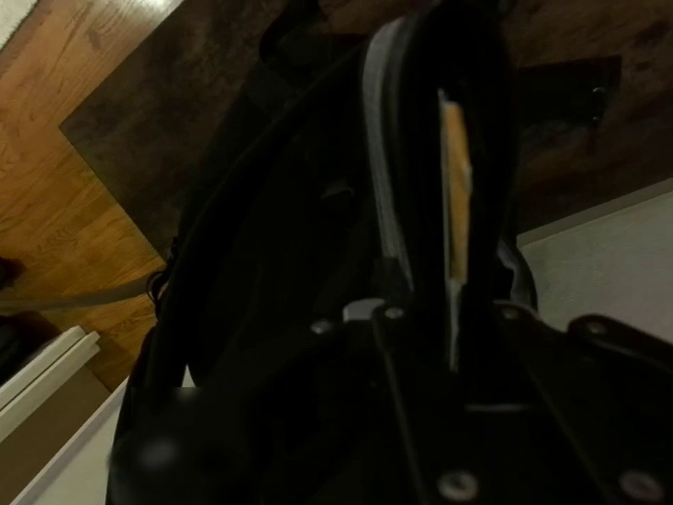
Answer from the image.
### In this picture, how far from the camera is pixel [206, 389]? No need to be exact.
It's about 4 inches away.

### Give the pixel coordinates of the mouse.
This image doesn't seem to have a mouse in it.

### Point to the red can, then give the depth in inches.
I don't see a red can.

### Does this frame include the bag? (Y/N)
Y

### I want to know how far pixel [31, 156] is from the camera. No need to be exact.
76 inches or so.

